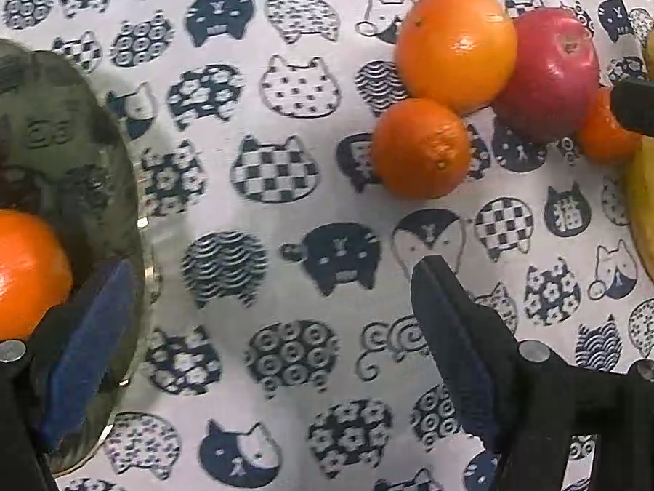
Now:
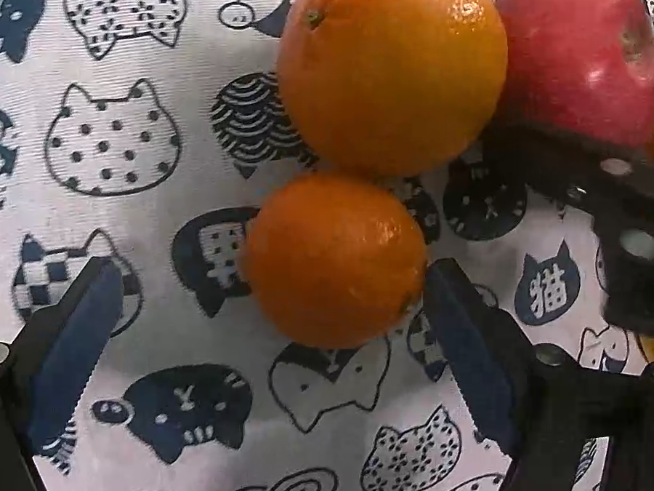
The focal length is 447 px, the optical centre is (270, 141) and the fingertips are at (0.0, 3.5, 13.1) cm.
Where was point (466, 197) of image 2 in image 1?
[505, 144]
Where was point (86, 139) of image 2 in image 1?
[285, 85]
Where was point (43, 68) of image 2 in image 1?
[256, 45]
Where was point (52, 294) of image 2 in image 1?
[262, 171]
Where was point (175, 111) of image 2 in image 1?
[335, 77]
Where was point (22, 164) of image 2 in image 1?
[244, 95]
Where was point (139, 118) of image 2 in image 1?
[316, 78]
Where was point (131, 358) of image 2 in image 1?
[308, 215]
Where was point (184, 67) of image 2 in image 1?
[339, 53]
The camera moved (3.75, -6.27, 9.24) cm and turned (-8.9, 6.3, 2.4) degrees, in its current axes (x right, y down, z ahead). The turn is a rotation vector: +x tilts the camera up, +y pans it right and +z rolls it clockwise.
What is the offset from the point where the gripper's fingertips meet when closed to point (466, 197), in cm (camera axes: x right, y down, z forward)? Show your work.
Match in image 1: (505, 144)
Lens distortion: large, but it mostly cancels out here
With the camera's turn undone = (505, 144) rotated by (8.9, -6.3, -2.4) degrees = (446, 67)
Shift in y = 67 - 197 = -130 px
Pixels from centre = 67 - 141 = -74 px
Depth = (focal length * move down - pixels from centre * move ahead) / shift = (447 * (-6.27) - (-74) * 9.24) / (-130) = (-2802.69 - (-683.76)) / (-130) = -2118.93 / (-130) = 16.3 cm
Right of the camera ~ 7.7 cm
Down from the camera ~ 2.2 cm
From the fingertips = (right, down, depth) - fingertips = (7.7, 2.2, 16.3) - (0.0, 3.5, 13.1) = (7.7, -1.3, 3.2) cm
Would the fingertips close on that exact spot? no
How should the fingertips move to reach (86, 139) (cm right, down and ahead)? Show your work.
Match in image 1: (285, 85)
Lens distortion: too large to triangulate
Estimated depth ~ 13.0 cm
Right of the camera ~ -5.7 cm
Down from the camera ~ -0.1 cm
From the fingertips = (right, down, depth) - fingertips = (-5.7, -0.1, 13.0) - (0.0, 3.5, 13.1) = (-5.7, -3.6, -0.1) cm
Would the fingertips close on that exact spot? no
